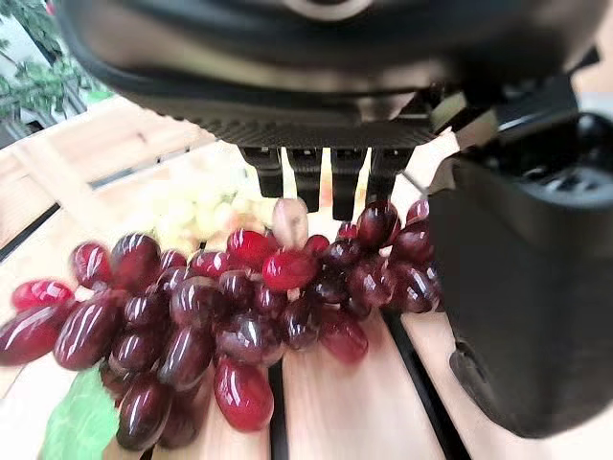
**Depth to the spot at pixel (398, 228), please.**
Roughly 14.9 centimetres from the viewpoint.

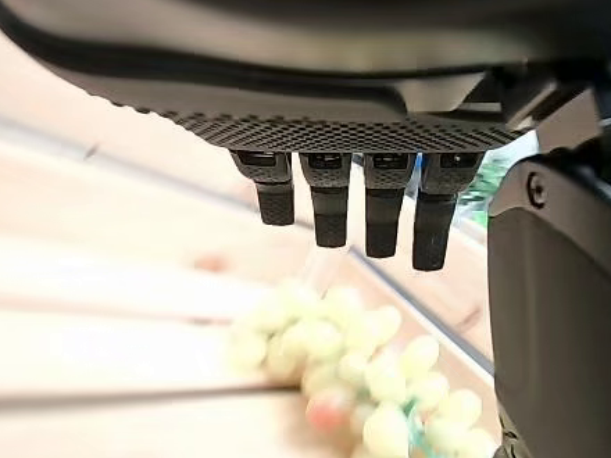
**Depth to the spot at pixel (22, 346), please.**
Roughly 20.9 centimetres from the viewpoint.

